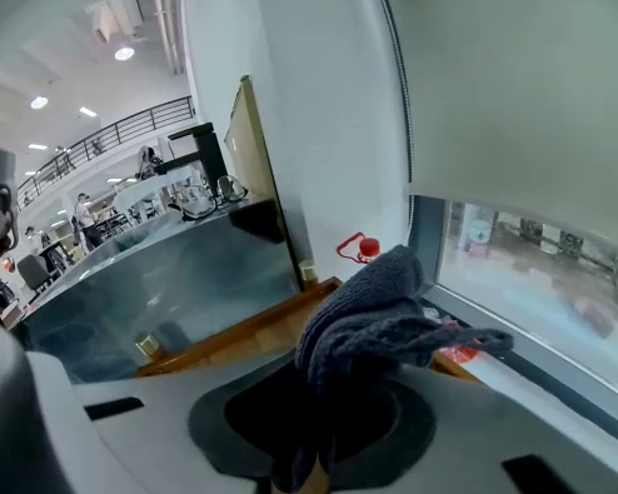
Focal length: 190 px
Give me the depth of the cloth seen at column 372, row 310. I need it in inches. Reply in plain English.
The estimated depth of the cloth seen at column 372, row 310 from the camera is 3.3 in.

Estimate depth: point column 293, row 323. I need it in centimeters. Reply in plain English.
The depth of point column 293, row 323 is 22.8 cm.

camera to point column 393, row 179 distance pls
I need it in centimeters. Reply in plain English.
The range from the camera to point column 393, row 179 is 33.2 cm.

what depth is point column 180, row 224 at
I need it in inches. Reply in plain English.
Point column 180, row 224 has a depth from the camera of 9.0 in.

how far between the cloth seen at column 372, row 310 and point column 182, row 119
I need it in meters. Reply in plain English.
The distance separating the cloth seen at column 372, row 310 and point column 182, row 119 is roughly 7.767 m.

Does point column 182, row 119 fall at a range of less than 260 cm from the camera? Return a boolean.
false

